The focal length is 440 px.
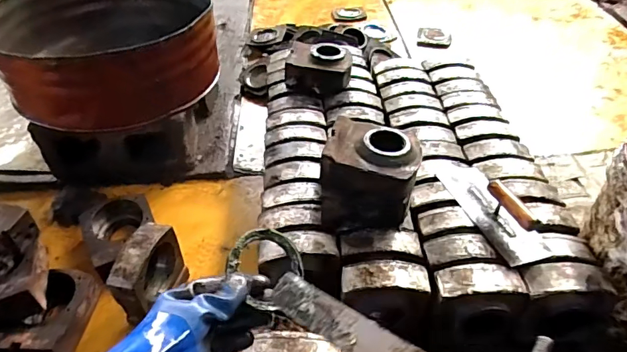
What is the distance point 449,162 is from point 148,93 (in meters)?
0.702

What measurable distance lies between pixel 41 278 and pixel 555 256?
3.182 ft

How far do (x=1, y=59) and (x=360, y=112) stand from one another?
806mm

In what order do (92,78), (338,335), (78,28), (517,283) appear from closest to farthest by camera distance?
(338,335) < (517,283) < (92,78) < (78,28)

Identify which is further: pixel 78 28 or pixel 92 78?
pixel 78 28

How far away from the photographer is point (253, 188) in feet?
3.899

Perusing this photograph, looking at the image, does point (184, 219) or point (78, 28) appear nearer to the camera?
point (184, 219)

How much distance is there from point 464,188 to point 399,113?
0.299m

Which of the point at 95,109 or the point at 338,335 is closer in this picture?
the point at 338,335

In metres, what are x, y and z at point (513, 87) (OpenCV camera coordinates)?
(0.677, -0.299, 1.514)

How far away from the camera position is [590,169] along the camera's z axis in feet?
3.866

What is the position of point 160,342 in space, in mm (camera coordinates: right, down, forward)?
(-128, 139, 369)

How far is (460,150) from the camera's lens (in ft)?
3.408

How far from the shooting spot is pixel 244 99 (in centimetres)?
147.0

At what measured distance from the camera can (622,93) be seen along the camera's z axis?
4.707 feet

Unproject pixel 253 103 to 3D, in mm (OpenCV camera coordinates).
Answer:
(-200, -242, 1468)

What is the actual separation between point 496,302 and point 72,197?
3.193 feet

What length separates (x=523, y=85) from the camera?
1.518 meters

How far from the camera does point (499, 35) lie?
1.713 meters

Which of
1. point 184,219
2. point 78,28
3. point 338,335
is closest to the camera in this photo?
point 338,335

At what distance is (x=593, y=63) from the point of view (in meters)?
1.532

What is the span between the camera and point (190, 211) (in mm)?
1096

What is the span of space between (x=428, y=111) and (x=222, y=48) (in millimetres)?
879
